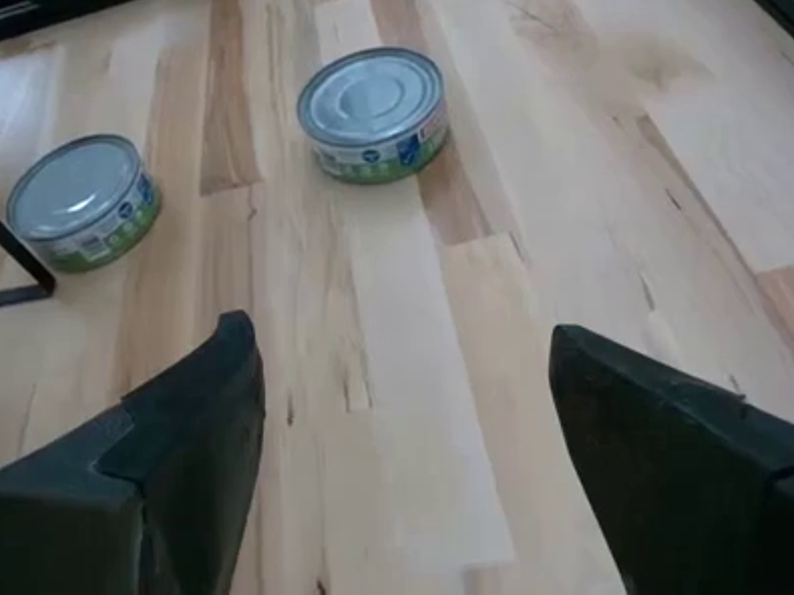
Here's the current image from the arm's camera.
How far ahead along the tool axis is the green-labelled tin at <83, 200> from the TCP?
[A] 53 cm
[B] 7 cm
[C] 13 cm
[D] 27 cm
D
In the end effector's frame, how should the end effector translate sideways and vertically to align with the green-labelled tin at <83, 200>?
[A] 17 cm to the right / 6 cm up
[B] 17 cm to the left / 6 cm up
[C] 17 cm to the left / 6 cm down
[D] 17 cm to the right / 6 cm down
C
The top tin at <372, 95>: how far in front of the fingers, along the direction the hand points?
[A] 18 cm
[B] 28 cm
B
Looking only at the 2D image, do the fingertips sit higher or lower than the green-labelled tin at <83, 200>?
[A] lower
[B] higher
A
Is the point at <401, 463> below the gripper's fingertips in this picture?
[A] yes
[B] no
A
